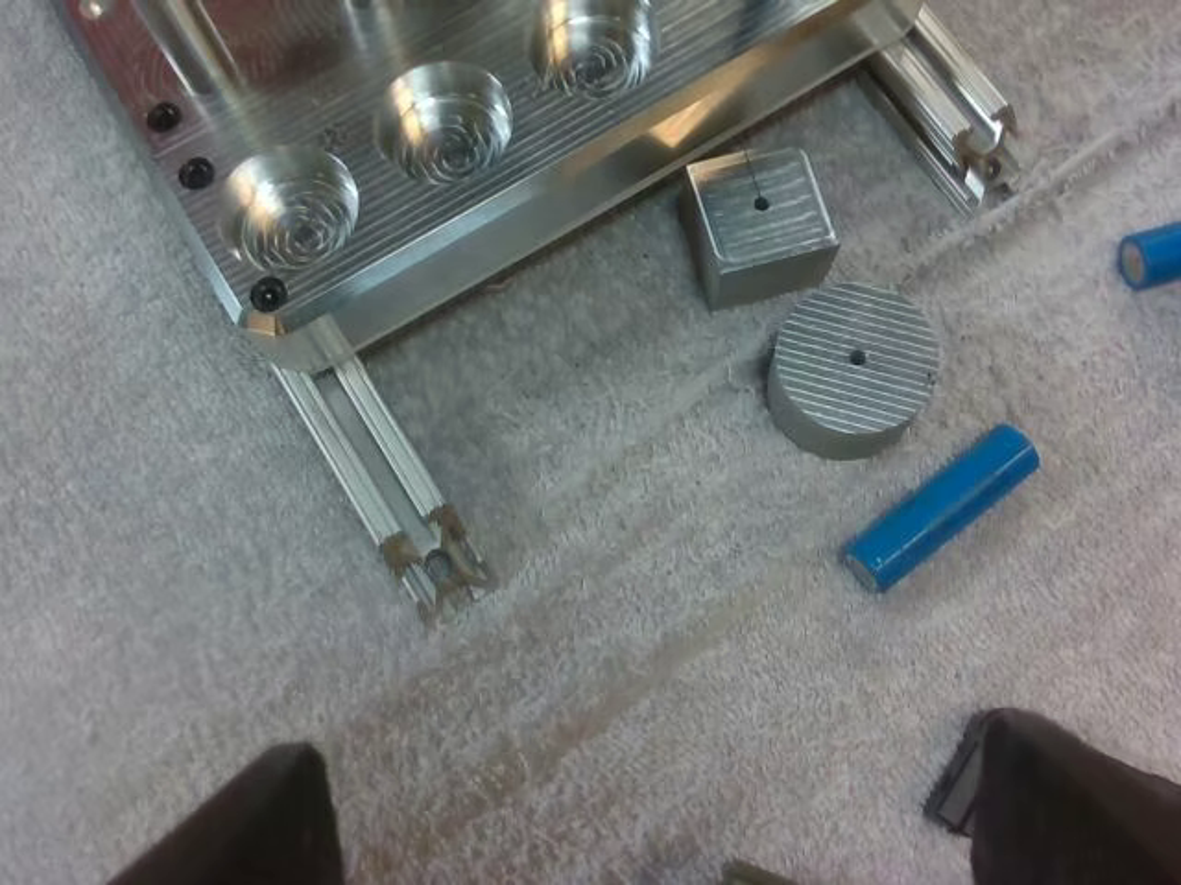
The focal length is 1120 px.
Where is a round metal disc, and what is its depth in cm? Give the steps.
Location: (855, 367)
Endpoints: (835, 457), (871, 288)
Span in the image = sqrt((871 - 835)^2 + (457 - 288)^2) = 173 px
True span: about 5.4 cm
Distance from the camera = focal length * true span / span in the image = 1120 * 5.4 / 173 = 35.0 cm
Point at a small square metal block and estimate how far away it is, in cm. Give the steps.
Location: (757, 220)
Endpoints: (740, 153), (777, 294)
Span in the image = sqrt((777 - 740)^2 + (294 - 153)^2) = 146 px
True span: about 4.6 cm
Distance from the camera = focal length * true span / span in the image = 1120 * 4.6 / 146 = 35.3 cm
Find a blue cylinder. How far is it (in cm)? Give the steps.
Location: (905, 539)
Endpoints: (856, 576), (1028, 440)
Span in the image = sqrt((1028 - 856)^2 + (576 - 440)^2) = 219 px
True span: about 6.8 cm
Distance from the camera = focal length * true span / span in the image = 1120 * 6.8 / 219 = 34.8 cm
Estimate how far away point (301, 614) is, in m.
0.35
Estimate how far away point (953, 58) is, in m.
0.38
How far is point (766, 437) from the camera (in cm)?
36.5
